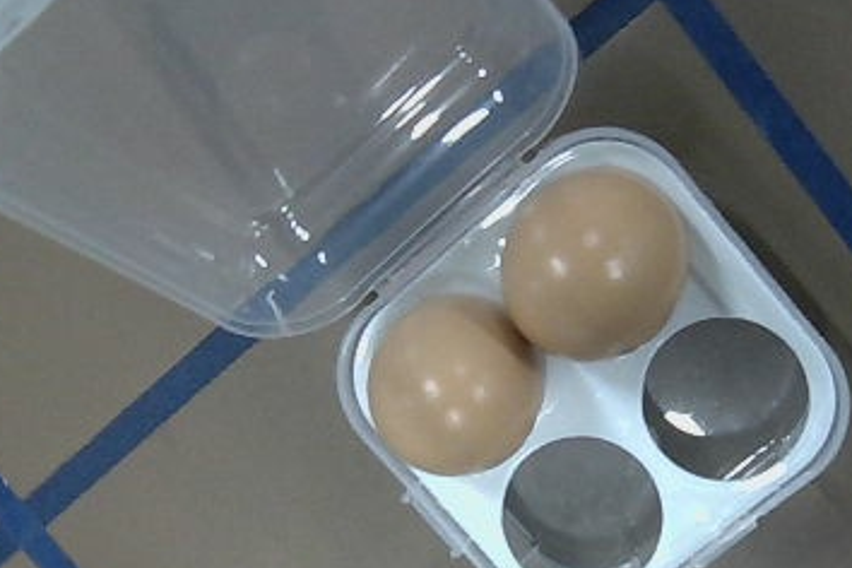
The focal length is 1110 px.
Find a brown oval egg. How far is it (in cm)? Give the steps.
Position in the image: (593, 275)
Opposite edges: (558, 355), (630, 176)
Apparent size = √((630 − 558)² + (355 − 176)²) = 193 px
Real size ≈ 4.3 cm
Depth = focal length × real size ÷ apparent size = 1110 × 4.3 ÷ 193 = 24.7 cm
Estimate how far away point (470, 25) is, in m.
0.28
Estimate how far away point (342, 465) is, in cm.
30.9
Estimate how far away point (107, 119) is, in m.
0.29
